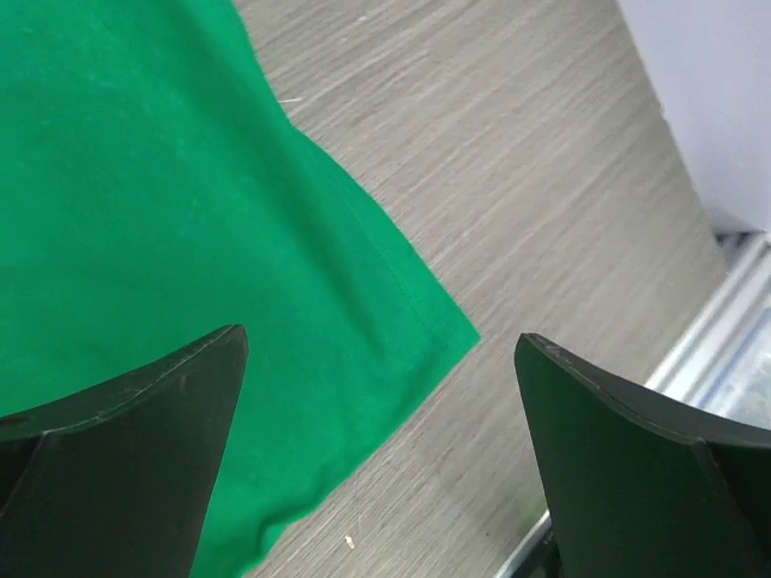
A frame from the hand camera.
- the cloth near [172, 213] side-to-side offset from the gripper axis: 9.0 cm to the left
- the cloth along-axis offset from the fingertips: 7.1 cm
